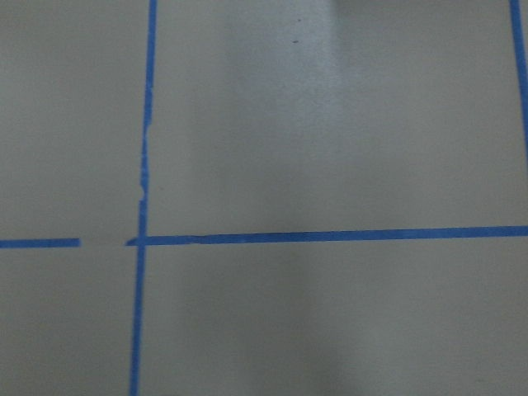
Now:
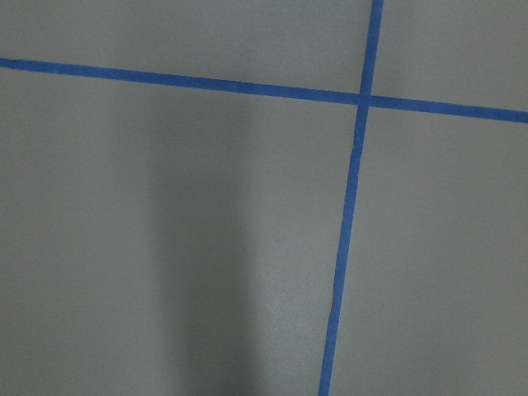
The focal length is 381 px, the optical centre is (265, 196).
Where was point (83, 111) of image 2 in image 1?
[271, 274]
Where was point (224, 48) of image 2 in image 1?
[395, 201]
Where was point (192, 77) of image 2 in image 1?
[369, 231]
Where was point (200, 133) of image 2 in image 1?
[384, 280]
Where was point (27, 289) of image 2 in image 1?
out of view
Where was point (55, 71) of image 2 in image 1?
[242, 241]
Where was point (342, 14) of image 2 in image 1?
[498, 158]
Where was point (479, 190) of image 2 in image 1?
out of view
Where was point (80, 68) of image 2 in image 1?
[265, 235]
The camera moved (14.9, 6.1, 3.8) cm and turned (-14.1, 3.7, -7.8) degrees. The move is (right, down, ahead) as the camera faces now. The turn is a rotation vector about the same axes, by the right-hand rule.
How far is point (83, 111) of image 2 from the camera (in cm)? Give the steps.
Same point in image 1: (271, 274)
Lens distortion: small
With the camera's turn undone = (271, 274) rotated by (14.1, -3.7, 7.8) degrees = (242, 178)
Shift in x = 242 - 83 = 159 px
Pixels from centre = 242 - 265 = -23 px
Depth = (focal length * move right - pixels from centre * move ahead) / shift = (381 * 14.9 - (-23) * 3.8) / 159 = (5676.9 - (-87.4)) / 159 = 5764.3 / 159 = 36.3 cm
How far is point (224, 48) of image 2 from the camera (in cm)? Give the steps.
Same point in image 1: (395, 201)
Lens distortion: small
With the camera's turn undone = (395, 201) rotated by (14.1, -3.7, 7.8) degrees = (375, 123)
Shift in x = 375 - 224 = 151 px
Pixels from centre = 375 - 265 = 110 px
Depth = (focal length * move right - pixels from centre * move ahead) / shift = (381 * 14.9 - 110 * 3.8) / 151 = (5676.9 - 418) / 151 = 5258.9 / 151 = 34.8 cm
